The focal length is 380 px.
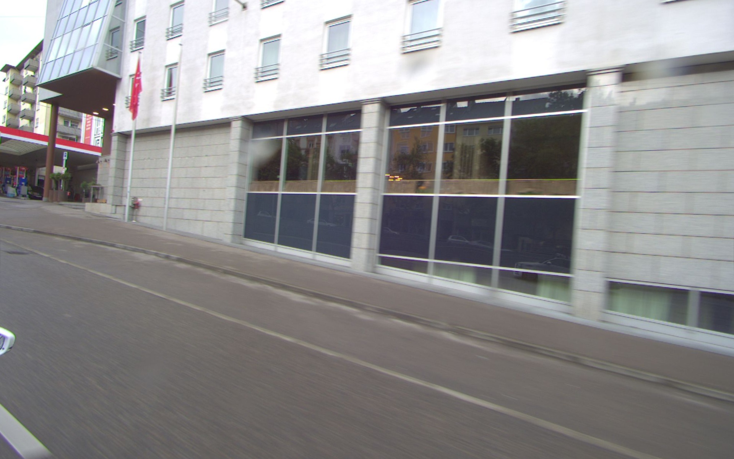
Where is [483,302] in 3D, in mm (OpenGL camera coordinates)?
(2823, -1471, -9242)

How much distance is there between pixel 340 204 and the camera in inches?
520

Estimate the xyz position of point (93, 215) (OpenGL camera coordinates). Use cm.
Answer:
(-1462, 126, -2002)

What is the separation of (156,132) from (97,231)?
7038mm

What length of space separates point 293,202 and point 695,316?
12.1 metres

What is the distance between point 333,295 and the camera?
26.5 ft

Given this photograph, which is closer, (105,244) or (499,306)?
(499,306)

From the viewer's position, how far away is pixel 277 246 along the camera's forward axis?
14.7 meters

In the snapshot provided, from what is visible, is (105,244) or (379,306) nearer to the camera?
(379,306)

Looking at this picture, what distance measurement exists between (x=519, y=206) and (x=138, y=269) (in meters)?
9.75

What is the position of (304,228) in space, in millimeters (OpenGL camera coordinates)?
(-2376, 406, -13923)

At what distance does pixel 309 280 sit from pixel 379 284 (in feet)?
5.95

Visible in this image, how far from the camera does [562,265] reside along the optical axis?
9593 mm

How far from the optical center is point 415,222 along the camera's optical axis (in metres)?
11.7

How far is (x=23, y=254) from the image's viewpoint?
30.4 ft

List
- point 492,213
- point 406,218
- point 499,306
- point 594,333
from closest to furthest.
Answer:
point 594,333 < point 499,306 < point 492,213 < point 406,218

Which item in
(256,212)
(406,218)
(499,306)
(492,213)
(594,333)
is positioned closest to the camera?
(594,333)

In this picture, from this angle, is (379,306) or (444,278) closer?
(379,306)

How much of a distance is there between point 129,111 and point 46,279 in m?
13.8

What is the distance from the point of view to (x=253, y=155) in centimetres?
1588

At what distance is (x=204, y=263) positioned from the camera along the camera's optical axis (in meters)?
10.2

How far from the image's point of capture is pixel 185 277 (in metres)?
8.57

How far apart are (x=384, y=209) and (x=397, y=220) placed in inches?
22.4
